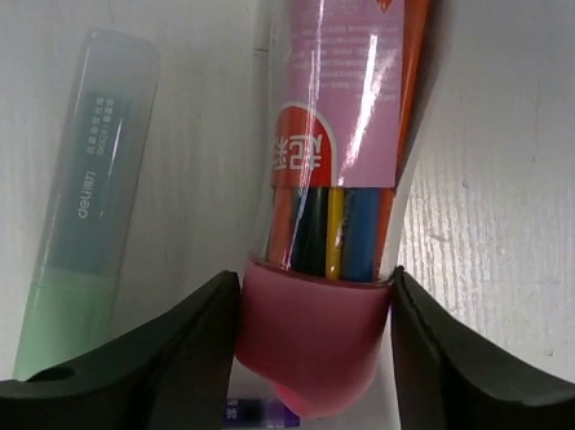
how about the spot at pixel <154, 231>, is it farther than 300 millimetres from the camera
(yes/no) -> No
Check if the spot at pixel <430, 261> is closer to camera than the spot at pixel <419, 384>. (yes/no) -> No
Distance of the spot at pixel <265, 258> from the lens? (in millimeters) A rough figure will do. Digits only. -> 137
